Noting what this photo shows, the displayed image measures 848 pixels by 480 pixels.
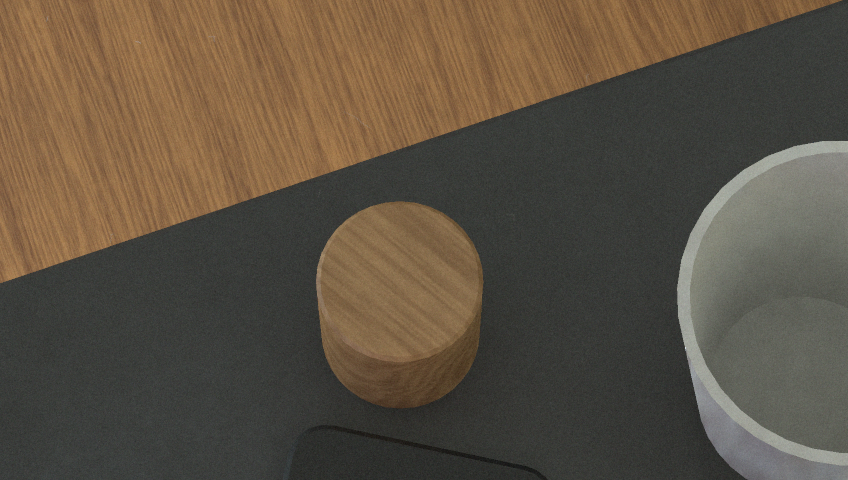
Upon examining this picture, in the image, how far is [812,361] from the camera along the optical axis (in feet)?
2.793

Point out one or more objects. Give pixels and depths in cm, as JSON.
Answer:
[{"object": "cylinder", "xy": [400, 304], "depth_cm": 80.7}]

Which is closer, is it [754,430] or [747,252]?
[754,430]

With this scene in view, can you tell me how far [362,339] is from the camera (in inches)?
31.68

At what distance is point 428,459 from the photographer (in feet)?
2.753

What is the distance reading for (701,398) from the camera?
0.793m

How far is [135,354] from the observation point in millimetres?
856

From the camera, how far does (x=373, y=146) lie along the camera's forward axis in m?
1.780

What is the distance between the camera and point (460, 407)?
33.53 inches

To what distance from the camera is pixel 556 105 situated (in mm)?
876

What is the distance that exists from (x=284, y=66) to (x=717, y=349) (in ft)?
3.156

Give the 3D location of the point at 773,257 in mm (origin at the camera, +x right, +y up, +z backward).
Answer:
(90, -4, -829)

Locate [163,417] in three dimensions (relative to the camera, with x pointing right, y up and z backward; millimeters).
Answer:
(-69, -47, -851)

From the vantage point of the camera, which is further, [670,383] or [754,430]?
[670,383]

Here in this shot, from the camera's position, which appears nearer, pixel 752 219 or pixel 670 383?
pixel 752 219

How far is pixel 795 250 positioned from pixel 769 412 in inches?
1.84

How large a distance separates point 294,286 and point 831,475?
16.1 cm

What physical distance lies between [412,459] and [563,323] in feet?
0.186
